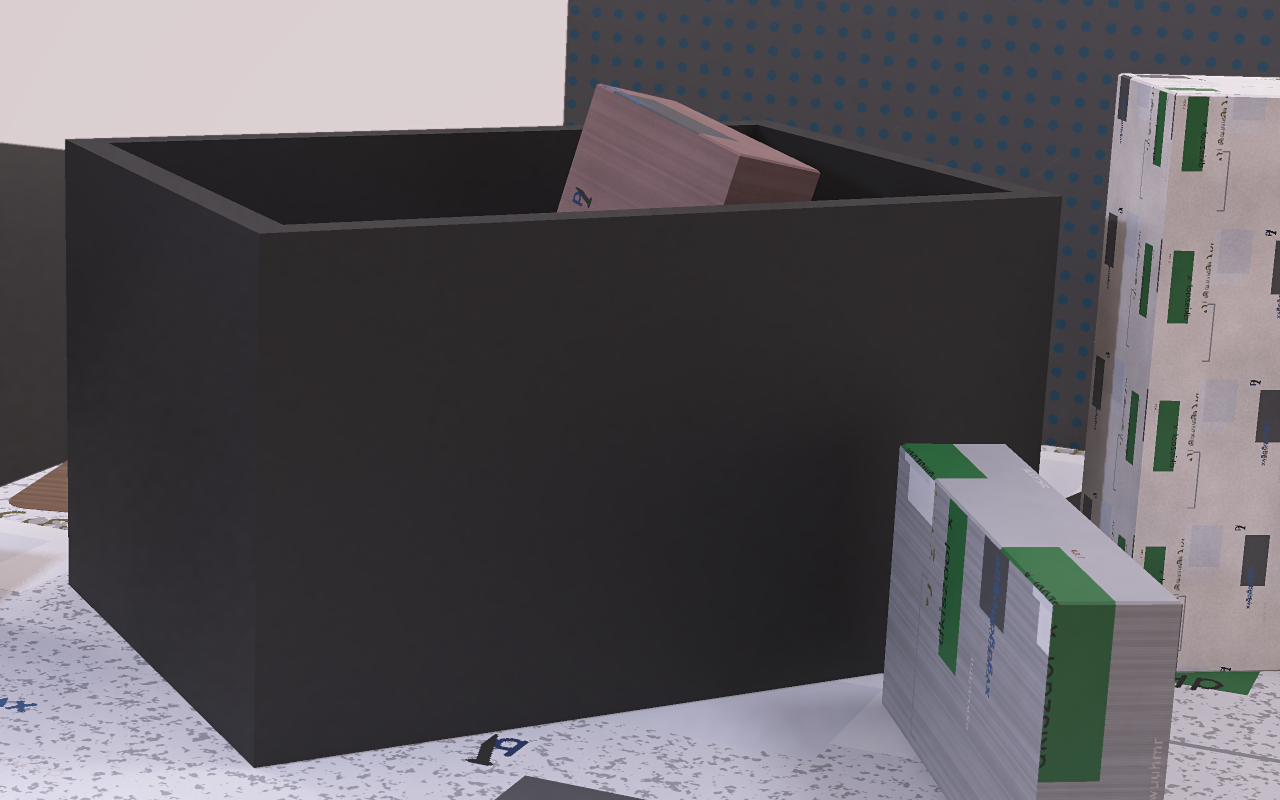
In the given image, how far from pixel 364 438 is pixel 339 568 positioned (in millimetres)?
42

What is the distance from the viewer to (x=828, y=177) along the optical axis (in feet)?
3.330

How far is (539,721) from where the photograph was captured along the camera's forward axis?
85.0cm

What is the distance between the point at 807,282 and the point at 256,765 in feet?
0.793

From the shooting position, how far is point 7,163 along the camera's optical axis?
247.45 inches

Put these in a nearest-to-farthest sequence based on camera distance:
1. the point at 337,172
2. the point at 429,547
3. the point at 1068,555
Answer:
the point at 1068,555 < the point at 429,547 < the point at 337,172

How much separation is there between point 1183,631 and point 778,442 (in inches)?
6.86

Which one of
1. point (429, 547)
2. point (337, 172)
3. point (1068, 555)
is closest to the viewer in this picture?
point (1068, 555)

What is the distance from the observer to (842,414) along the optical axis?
88.2cm

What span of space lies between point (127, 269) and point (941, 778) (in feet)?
1.065

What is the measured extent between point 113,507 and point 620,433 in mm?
198

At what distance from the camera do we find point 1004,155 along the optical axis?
1527 mm

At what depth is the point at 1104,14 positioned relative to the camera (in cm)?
148.7

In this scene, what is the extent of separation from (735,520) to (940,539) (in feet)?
0.280

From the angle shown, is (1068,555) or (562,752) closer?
(1068,555)

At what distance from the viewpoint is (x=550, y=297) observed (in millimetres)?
816

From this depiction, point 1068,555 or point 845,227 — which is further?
point 845,227

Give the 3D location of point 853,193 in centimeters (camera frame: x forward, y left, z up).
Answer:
(100.0, -8.3, 8.1)

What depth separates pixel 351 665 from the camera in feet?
2.663

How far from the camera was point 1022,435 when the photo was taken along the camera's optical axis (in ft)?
3.025

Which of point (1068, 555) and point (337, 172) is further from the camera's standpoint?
point (337, 172)

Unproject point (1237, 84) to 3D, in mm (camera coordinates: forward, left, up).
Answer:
(914, -213, 113)

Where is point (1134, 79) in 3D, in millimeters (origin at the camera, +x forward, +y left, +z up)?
(919, -177, 115)
